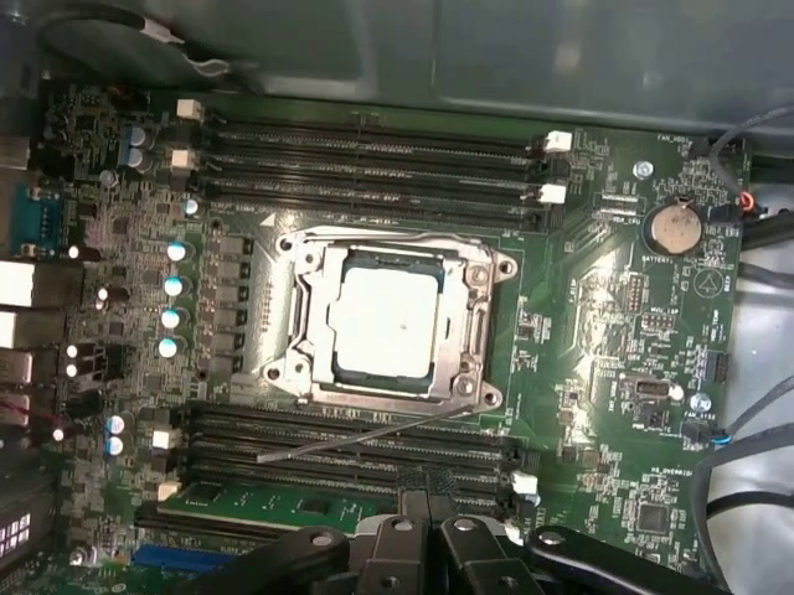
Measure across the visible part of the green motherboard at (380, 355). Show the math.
Real size ≈ 28.9 cm
Edge pixels: (68, 341), (726, 372)
Size in the image = √((726 − 68)² + (372 − 341)²) = 659 px
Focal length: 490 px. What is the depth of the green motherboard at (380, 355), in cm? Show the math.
Depth = focal length × real size ÷ size in the image = 490 × 28.9 ÷ 659 = 21.5 cm
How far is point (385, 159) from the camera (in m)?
0.210
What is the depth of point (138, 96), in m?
0.216
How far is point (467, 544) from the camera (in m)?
0.104
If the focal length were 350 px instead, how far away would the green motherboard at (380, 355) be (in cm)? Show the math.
Depth = focal length × real size ÷ size in the image = 350 × 28.9 ÷ 659 = 15.3 cm
